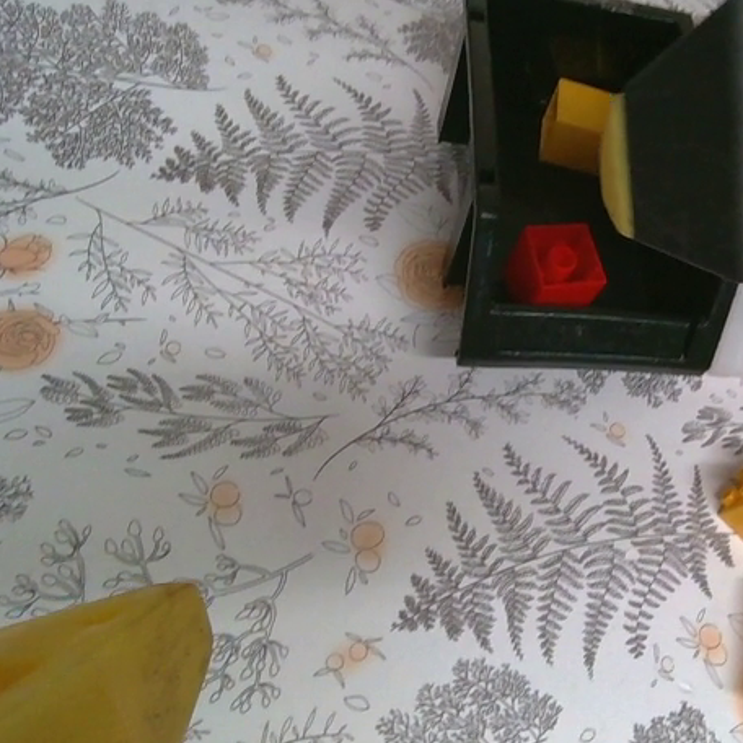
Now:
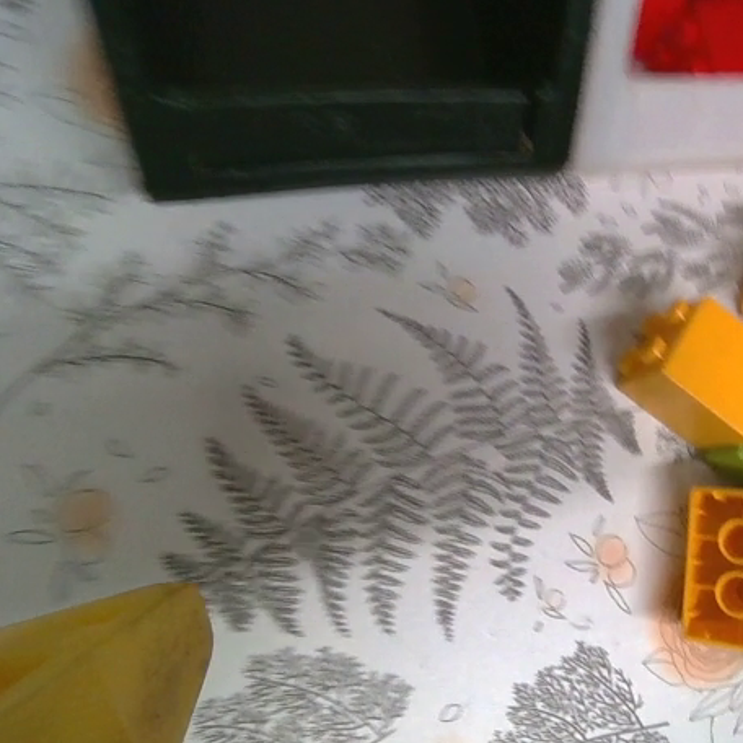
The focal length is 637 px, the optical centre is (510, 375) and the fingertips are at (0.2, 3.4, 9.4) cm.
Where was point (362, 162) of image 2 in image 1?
[583, 354]
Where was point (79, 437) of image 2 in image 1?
[371, 487]
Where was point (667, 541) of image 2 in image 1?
out of view
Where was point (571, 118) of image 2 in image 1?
[716, 341]
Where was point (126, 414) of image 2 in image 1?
[401, 478]
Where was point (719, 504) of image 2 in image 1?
out of view
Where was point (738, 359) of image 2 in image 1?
out of view
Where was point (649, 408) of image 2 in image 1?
[742, 533]
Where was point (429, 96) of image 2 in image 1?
[631, 319]
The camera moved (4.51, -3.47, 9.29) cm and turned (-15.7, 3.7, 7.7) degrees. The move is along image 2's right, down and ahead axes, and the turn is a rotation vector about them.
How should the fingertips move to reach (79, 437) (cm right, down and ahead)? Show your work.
Match in image 1: (371, 487)
Lens distortion: small
Corrected for the turn = (371, 487) rotated by (15.7, -3.7, -7.7) degrees = (334, 332)
Parallax in x = 334 - 79 = 255 px
Pixels from centre = 334 - 510 = -176 px
Depth = (focal length · move right - pixels from centre · move ahead) / parallax = (637 · 4.51 - (-176) · 9.29) / 255 = (2872.87 - (-1635.04)) / 255 = 4507.91 / 255 = 17.7 cm
Right of the camera ≈ -12.2 cm
Down from the camera ≈ 1.7 cm
From the fingertips = (right, down, depth) - fingertips = (-12.2, 1.7, 17.7) - (0.2, 3.4, 9.4) = (-12.4, -1.7, 8.3) cm
Would closing now pinch that exact spot? no
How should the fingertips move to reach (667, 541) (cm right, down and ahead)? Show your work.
Match in image 1: out of view, so can't triangulate
Estimated depth ≈ 21.6 cm
Right of the camera = (x - centre x) · depth / focal length = (667 - 510) · 21.6 / 637 = 5.3 cm
Down from the camera = (y - centre y) · depth / focal length = (541 - 375) · 21.6 / 637 = 5.6 cm
From the fingertips = (right, down, depth) - fingertips = (5.3, 5.6, 21.6) - (0.2, 3.4, 9.4) = (5.1, 2.2, 12.2) cm
Would closing now pinch that exact spot? no
